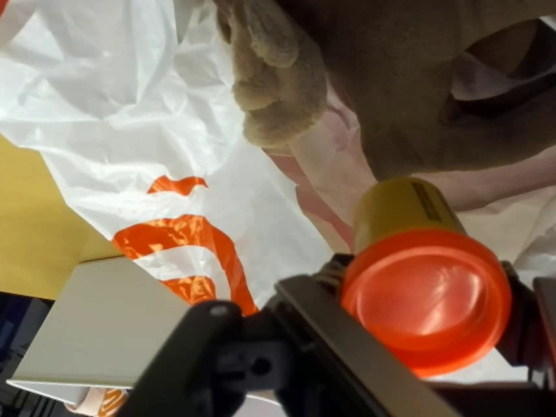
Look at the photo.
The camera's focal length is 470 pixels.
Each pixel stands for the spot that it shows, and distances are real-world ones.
The distance of the point at (x=387, y=358) from the point at (x=459, y=141) is about 18 centimetres.
Looking through the camera, the small tub @ (x=423, y=306) is about 13 centimetres away.
In the real scene, the point at (x=431, y=27) and the small tub @ (x=423, y=306) are separated by 13 centimetres, point to point.
